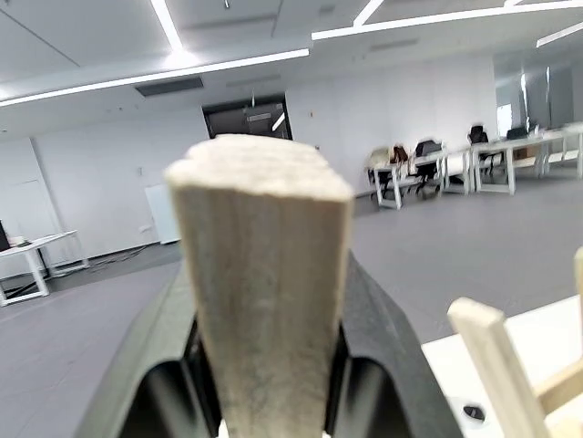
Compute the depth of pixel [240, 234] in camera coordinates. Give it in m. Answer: Around 0.05 metres
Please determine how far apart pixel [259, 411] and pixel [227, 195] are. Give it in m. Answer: Around 0.05 metres
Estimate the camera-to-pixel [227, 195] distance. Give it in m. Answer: Around 0.05 metres
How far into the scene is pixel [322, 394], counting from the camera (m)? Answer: Around 0.06 metres
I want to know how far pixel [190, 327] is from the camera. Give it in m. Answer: Around 0.06 metres
